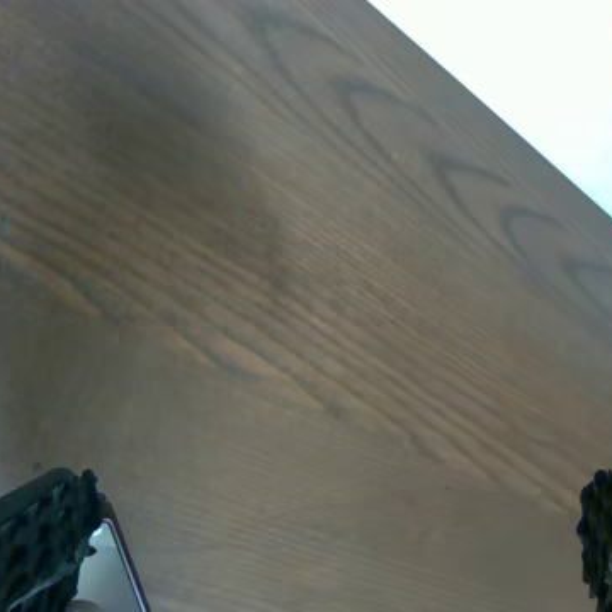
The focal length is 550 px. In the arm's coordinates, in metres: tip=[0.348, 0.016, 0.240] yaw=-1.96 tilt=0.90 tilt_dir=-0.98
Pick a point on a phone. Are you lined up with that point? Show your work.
Phone: at (116, 570)
Going straight down, the gripper lands at: (69, 463)
Gap right in the image ≈ 0.030 m
Gap up in the image ≈ -0.056 m
Image right, in the arm's axes = (cos(yaw), sin(yaw)) = (cos(-1.96), sin(-1.96)) = (-0.379, -0.925)
Image up, in the arm's axes = (-sin(yaw), cos(yaw)) = (0.925, -0.379)
Move = gap right × image right + gap up × image up = 0.030 × (-0.379, -0.925) + (-0.056) × (0.925, -0.379) = (-0.063, -0.007) m
Goal = tip + move = (0.348, 0.016) + (-0.063, -0.007) = (0.285, 0.009) m
Length of the move = √((-0.063)² + (-0.007)²) = 0.063 m
Lined up (within 0.02 m)? 0.063 ≥ 0.02, so no
